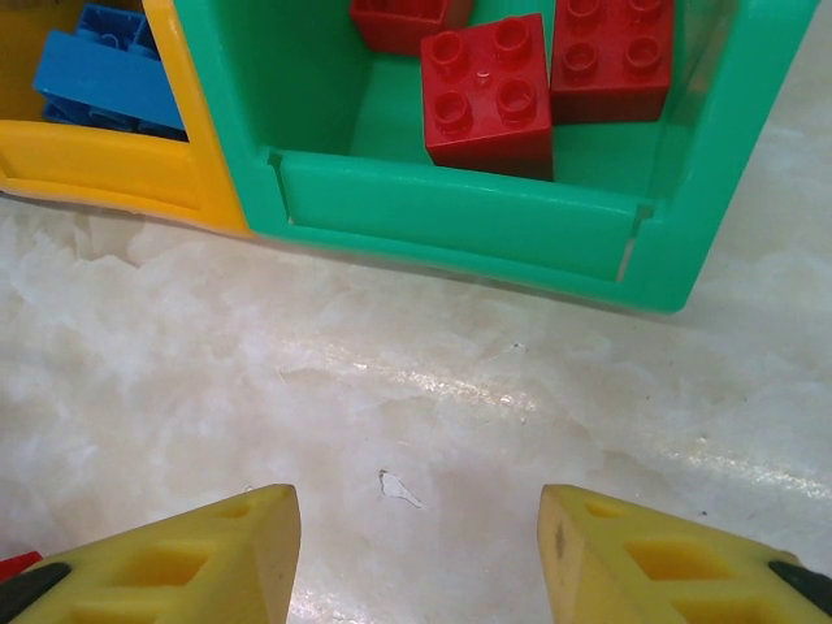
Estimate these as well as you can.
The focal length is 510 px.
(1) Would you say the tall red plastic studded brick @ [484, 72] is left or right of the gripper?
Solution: right
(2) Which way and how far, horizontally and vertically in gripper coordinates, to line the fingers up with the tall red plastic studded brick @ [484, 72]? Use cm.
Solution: right 1.7 centimeters; up 7.2 centimeters
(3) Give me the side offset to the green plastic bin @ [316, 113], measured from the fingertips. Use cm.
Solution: left 3.0 centimeters
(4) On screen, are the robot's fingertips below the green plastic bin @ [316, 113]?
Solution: yes
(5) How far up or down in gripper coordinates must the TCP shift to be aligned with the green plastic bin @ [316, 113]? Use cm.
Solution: up 6.1 centimeters
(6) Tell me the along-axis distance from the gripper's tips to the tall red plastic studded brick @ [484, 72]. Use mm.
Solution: 73 millimeters
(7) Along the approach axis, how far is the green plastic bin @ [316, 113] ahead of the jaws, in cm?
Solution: 9.5 centimeters
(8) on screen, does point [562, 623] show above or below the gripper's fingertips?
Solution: below
